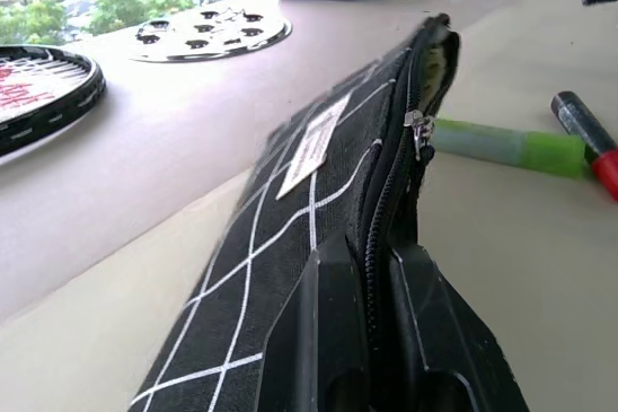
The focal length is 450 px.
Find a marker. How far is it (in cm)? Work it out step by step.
Pixel: (609, 161)
Endpoints: (586, 156), (611, 137)
Size in pixels = √((611 − 586)² + (156 − 137)²) = 31 px
Real size ≈ 1.6 cm
Depth = focal length × real size / size in pixels = 450 × 1.6 / 31 = 23.2 cm
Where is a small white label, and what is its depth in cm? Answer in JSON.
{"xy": [310, 155], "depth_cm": 16.6}
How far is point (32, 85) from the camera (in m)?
0.340
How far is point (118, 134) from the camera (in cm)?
29.8
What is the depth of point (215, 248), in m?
0.199
